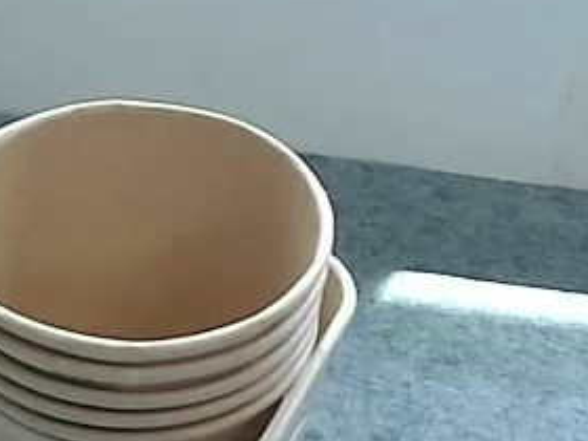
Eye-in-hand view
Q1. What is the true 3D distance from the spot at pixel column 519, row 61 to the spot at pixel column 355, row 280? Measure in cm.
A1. Best guess: 15.2 cm.

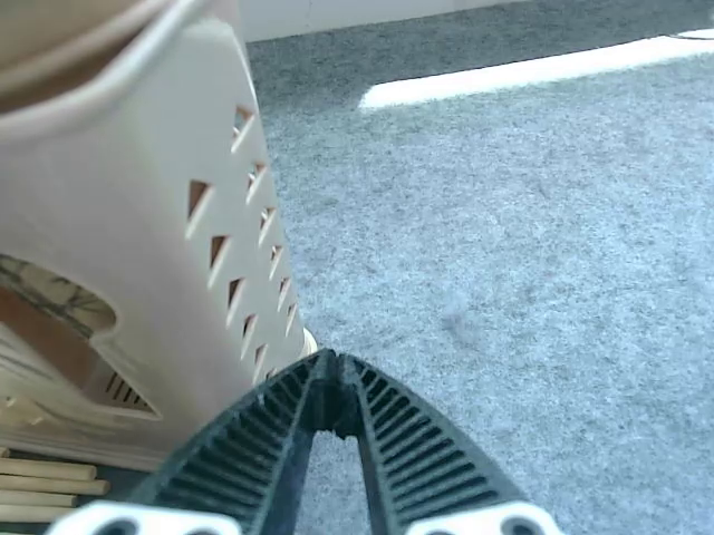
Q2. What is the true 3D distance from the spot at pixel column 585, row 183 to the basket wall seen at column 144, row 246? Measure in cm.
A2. Best guess: 25.7 cm.

